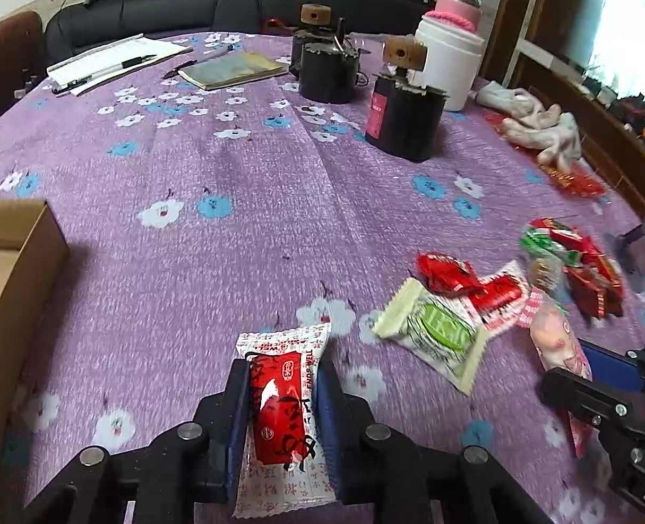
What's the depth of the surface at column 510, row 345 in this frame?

approximately 155 millimetres

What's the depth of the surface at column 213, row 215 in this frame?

approximately 174 millimetres

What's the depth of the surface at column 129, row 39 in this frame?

approximately 398 millimetres

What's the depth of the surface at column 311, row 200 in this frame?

approximately 193 millimetres

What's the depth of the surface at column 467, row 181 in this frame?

approximately 243 millimetres

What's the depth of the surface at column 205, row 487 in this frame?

approximately 57 millimetres

